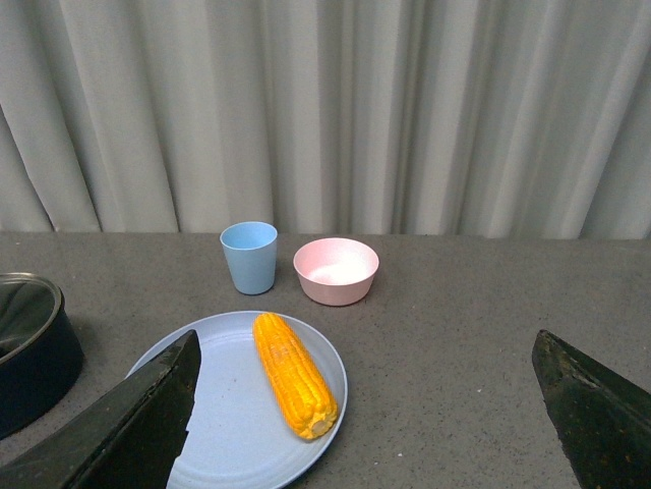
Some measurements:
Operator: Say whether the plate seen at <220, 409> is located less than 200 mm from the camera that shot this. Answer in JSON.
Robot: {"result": false}
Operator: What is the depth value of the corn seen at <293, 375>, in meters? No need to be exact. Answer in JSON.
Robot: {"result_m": 0.38}
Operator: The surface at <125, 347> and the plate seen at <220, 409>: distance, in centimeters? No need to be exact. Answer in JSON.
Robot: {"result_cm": 16}
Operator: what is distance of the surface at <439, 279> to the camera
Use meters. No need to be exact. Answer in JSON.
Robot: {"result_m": 0.61}
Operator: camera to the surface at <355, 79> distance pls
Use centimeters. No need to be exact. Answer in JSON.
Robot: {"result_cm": 64}
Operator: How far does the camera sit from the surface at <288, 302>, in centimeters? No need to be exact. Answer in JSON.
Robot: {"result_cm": 56}
